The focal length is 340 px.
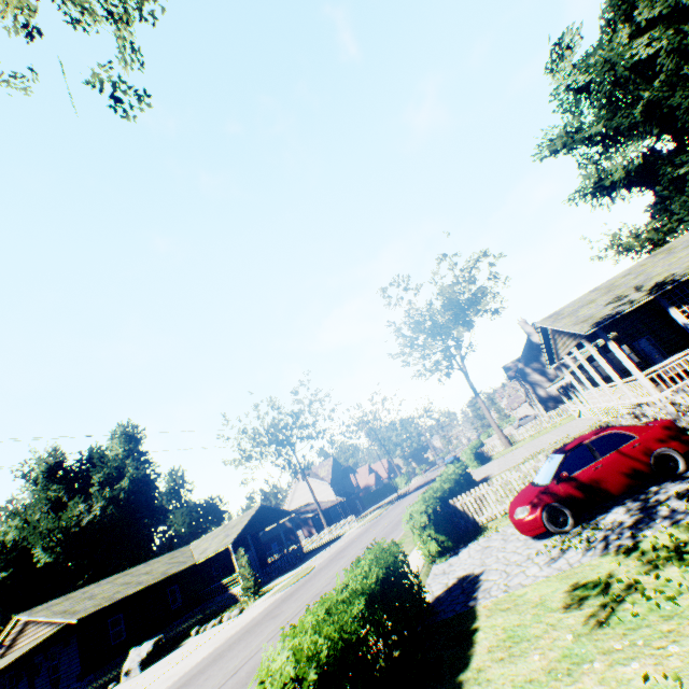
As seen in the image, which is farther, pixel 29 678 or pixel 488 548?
pixel 29 678

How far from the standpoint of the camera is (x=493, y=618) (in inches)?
263

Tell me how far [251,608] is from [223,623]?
223cm

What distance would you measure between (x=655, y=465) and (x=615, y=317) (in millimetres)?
7663

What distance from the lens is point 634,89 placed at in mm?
34875

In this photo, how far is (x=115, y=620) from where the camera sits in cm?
3344

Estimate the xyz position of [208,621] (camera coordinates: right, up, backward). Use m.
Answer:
(-10.66, -21.70, -26.97)

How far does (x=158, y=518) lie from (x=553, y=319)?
6951cm

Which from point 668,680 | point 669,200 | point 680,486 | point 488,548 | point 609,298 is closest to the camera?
point 668,680

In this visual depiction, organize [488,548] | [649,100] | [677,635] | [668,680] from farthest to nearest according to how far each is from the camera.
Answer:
1. [649,100]
2. [488,548]
3. [677,635]
4. [668,680]

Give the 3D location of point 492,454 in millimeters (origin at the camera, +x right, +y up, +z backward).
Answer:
(16771, -12502, -39031)

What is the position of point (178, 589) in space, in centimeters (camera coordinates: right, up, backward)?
(-1448, -2133, -3000)

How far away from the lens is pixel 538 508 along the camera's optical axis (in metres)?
8.98

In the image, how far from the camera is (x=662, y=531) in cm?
656

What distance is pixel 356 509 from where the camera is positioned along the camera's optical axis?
213 feet

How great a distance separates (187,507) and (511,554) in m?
81.7

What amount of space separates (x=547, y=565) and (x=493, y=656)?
2.84 m

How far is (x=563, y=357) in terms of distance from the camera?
21516 millimetres

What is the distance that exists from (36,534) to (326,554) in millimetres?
33150

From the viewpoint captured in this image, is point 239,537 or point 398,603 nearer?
point 398,603

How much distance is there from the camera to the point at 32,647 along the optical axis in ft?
69.0

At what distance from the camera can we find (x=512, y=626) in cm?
612

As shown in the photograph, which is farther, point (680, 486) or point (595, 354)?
point (595, 354)
